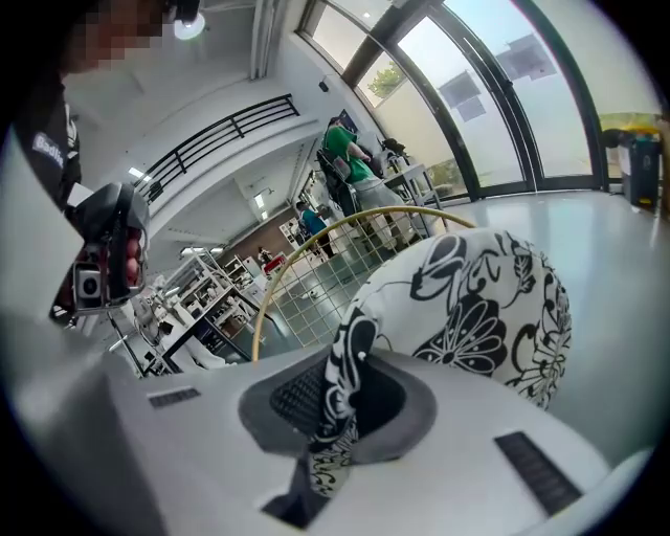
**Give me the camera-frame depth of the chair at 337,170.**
137 cm.

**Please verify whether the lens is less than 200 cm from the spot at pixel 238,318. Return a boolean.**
False

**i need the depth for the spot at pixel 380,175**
209 cm.

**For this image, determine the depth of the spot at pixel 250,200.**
397 cm.

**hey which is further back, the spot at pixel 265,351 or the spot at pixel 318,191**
The spot at pixel 318,191.

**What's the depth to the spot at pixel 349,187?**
141 cm.

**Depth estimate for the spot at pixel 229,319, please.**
285 cm.

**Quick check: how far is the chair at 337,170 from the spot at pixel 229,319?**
339 cm.

